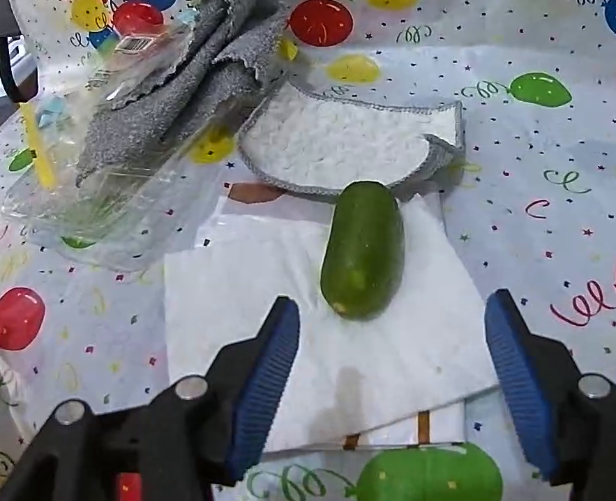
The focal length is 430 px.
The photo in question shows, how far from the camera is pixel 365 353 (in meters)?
0.172

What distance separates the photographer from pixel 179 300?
19.7cm

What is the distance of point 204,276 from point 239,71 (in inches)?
5.61

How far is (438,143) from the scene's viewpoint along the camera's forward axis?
0.735ft

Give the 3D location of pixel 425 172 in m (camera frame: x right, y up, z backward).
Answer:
(0.061, 0.041, -0.218)

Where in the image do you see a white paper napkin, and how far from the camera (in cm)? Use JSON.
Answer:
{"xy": [335, 359], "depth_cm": 17.2}

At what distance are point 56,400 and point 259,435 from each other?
14.6cm

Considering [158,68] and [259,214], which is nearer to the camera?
[259,214]

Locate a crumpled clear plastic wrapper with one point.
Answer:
[98, 213]

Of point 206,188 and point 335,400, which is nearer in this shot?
point 335,400

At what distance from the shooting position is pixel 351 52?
1.104ft

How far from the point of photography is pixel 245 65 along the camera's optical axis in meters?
0.255

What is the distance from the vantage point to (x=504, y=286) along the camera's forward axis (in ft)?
0.606

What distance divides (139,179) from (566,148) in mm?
274

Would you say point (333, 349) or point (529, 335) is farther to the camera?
point (333, 349)

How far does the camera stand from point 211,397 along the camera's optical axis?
0.080 m

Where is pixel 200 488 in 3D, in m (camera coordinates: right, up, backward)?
(-0.018, -0.038, -0.059)

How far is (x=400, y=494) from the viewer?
0.137m

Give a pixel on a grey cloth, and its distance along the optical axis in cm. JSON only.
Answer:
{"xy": [203, 59], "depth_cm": 26.6}

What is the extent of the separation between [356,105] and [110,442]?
0.868 ft
